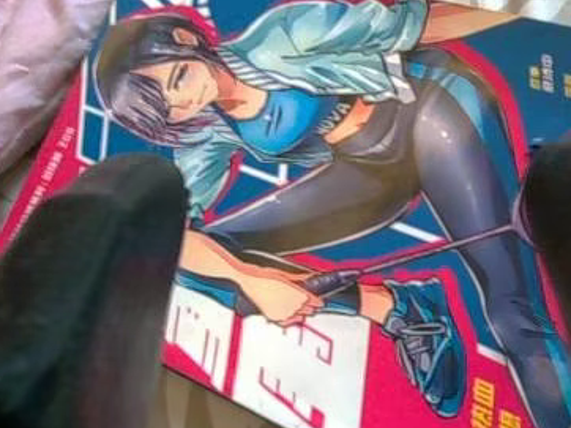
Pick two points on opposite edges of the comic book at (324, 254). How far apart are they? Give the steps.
Real size ≈ 14.7 cm
Edge pixels: (249, 408), (448, 4)
Size in pixels = sqrt((448 - 249)^2 + (408 - 4)^2) = 450 px
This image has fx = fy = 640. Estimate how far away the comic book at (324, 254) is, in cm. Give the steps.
Depth = focal length * real size / size in pixels = 640 * 14.7 / 450 = 20.9 cm
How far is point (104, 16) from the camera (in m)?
0.244
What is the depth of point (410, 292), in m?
0.194
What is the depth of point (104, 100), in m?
0.238
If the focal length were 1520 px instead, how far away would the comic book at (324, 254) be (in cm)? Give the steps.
Depth = focal length * real size / size in pixels = 1520 * 14.7 / 450 = 49.7 cm
